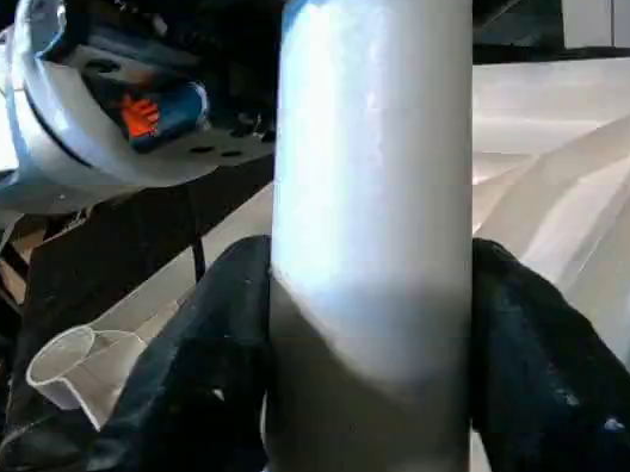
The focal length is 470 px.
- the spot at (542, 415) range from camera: 6.5cm
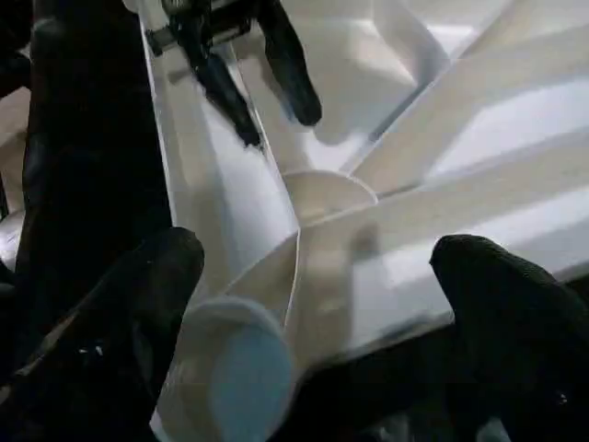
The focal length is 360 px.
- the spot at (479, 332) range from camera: 8.2cm
